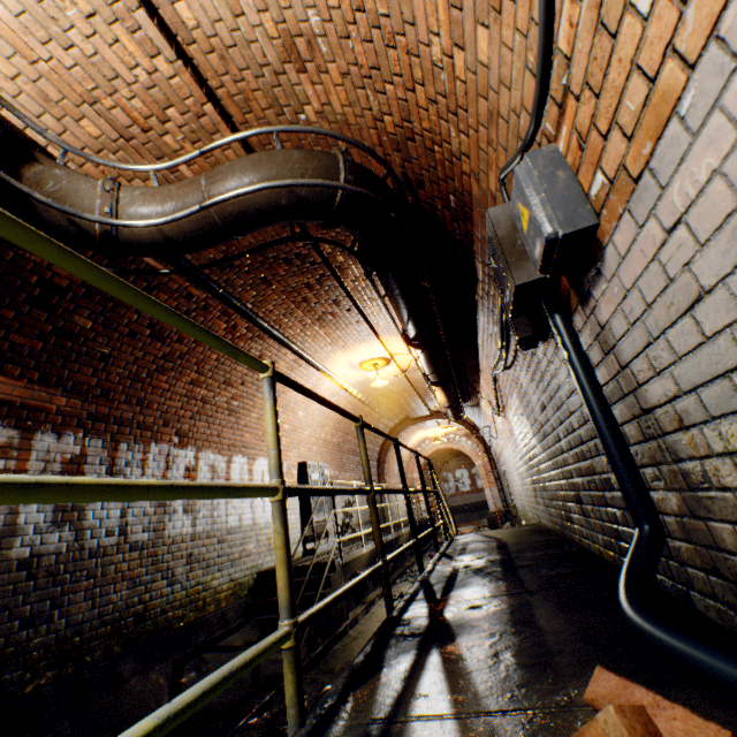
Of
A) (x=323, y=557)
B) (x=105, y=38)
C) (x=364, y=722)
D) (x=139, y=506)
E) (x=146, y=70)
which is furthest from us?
(x=323, y=557)

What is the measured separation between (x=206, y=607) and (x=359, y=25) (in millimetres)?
6285

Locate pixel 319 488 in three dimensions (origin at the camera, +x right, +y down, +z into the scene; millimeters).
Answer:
(-230, 564, 1729)

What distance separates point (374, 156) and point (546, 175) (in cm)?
177

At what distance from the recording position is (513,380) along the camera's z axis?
13.4 ft

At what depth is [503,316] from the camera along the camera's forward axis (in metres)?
2.96

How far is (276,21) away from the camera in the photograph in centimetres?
237

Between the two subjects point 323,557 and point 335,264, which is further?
point 323,557

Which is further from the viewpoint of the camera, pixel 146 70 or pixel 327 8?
pixel 146 70

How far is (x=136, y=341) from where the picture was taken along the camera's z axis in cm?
443

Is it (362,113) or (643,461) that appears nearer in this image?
(643,461)

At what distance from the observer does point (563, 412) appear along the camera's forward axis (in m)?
2.50

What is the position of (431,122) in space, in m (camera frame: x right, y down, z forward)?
(0.40, -1.57, 2.36)

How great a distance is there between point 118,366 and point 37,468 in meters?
1.28

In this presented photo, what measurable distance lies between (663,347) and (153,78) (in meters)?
3.57

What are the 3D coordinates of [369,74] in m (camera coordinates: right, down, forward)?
(0.00, -1.92, 2.40)

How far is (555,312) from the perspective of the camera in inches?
71.9

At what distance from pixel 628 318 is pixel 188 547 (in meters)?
5.54

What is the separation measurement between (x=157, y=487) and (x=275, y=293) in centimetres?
493

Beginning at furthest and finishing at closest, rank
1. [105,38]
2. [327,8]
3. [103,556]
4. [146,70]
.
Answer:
[103,556] > [146,70] > [105,38] > [327,8]

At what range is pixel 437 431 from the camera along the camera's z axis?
1841 cm

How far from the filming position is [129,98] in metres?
2.77

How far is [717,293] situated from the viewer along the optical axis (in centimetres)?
87
